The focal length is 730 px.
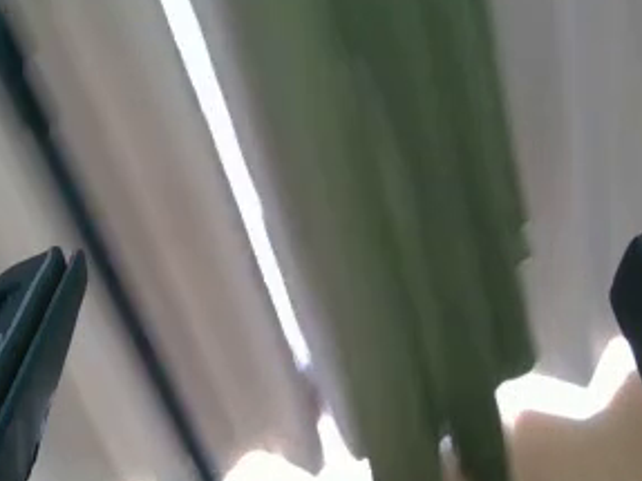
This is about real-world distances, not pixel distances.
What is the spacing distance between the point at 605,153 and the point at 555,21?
0.176 meters

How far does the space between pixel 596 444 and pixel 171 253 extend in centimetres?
68.2

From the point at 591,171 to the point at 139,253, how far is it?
1.822 feet

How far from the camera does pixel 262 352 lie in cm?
97.7

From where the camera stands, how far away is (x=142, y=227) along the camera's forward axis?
33.94 inches

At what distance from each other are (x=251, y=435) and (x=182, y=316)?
0.771ft

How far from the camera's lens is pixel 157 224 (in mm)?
864

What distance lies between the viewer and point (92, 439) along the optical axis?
103.0cm

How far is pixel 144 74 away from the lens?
31.07 inches

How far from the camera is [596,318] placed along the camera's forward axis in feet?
3.375

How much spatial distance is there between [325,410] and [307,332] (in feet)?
0.501

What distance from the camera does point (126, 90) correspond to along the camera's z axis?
788 millimetres

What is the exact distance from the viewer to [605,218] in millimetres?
935

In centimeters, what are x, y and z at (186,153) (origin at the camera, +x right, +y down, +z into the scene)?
(-15.5, -9.8, 83.5)

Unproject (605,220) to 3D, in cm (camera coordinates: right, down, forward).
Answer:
(35.5, -2.4, 93.4)

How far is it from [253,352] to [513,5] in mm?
526

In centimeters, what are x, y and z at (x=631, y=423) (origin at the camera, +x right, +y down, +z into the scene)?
(46.5, 27.7, 109.1)

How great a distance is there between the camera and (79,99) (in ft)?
2.568
